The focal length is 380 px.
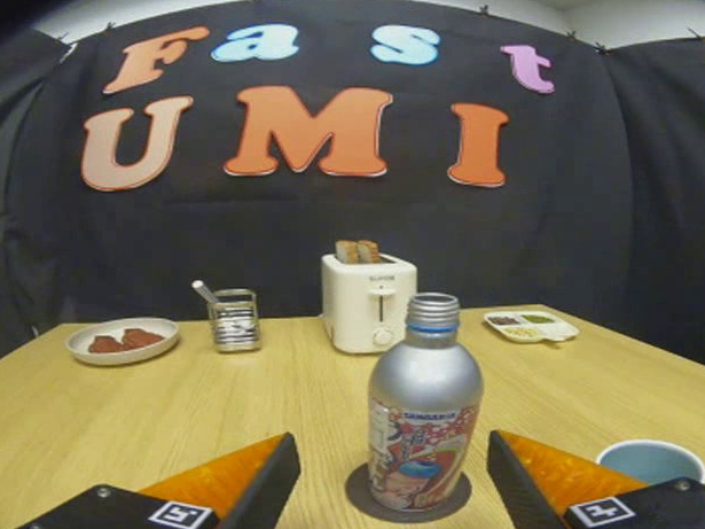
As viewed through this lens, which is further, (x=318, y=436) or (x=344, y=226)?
(x=344, y=226)

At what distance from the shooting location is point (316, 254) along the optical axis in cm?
73.0

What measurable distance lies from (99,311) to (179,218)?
304mm

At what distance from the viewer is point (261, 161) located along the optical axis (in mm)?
694

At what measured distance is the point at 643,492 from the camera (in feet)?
0.184

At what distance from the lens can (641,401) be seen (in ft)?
0.991

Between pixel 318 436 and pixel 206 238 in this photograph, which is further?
pixel 206 238

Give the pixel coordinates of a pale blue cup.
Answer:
[650,459]

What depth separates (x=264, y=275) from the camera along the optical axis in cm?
72.4

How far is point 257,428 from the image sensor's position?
31.8 centimetres

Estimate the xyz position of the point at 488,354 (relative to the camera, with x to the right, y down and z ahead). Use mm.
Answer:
(194, 143, 495)

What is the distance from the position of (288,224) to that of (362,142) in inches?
9.25

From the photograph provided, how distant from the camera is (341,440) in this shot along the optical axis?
0.983 ft

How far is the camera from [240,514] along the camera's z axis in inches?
2.88

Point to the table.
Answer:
[40, 421]

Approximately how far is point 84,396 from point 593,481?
51.7cm

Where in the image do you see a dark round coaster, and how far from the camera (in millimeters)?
[359, 495], 220 millimeters

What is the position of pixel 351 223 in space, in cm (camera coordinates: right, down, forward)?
(-0.3, -9.3, 72.9)

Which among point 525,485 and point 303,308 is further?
point 303,308

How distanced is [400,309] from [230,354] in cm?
26.0
